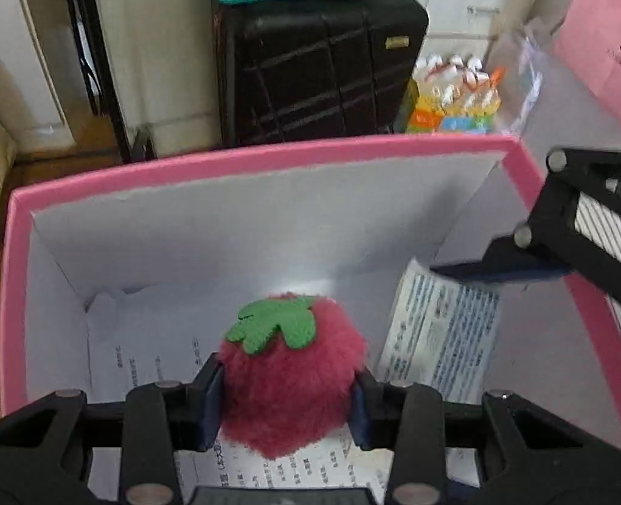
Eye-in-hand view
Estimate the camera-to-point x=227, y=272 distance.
22.0 cm.
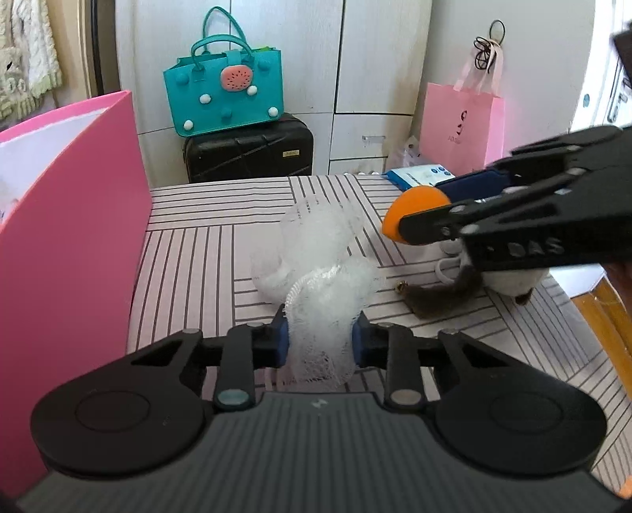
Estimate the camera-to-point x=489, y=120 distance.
61.0 cm.
